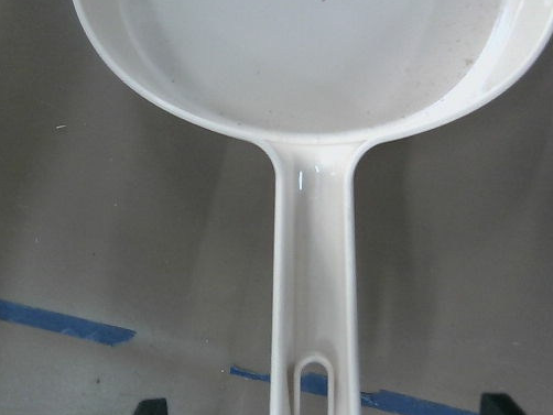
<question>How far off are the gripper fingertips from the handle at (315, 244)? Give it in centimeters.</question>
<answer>5.4</answer>
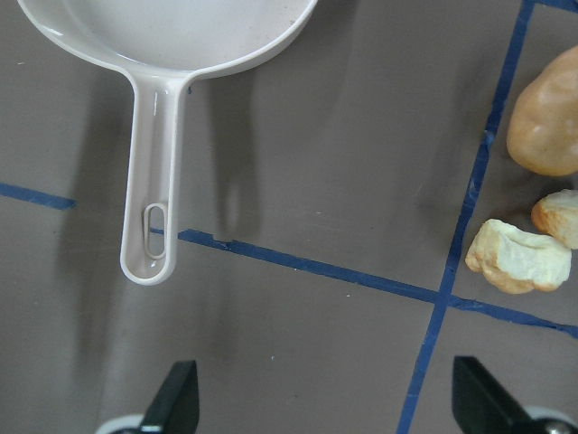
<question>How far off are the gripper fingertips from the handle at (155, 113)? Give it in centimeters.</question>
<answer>17.4</answer>
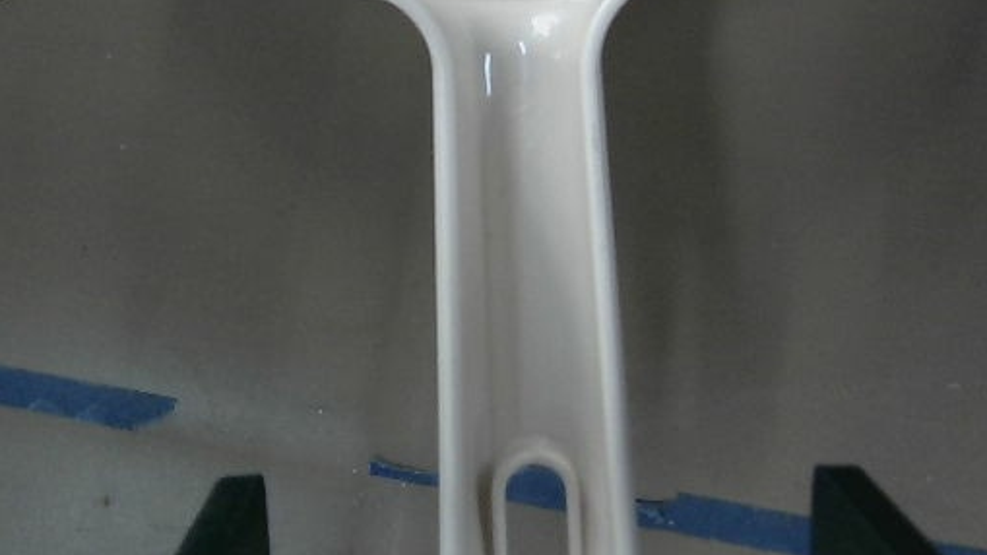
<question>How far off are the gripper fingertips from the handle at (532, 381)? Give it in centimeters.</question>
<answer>3.0</answer>
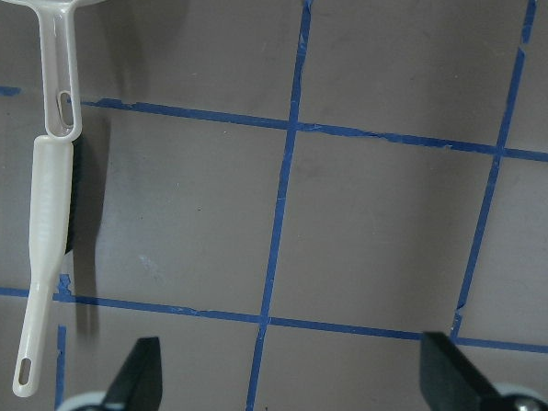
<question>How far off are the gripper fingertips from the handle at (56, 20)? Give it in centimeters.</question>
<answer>35.7</answer>
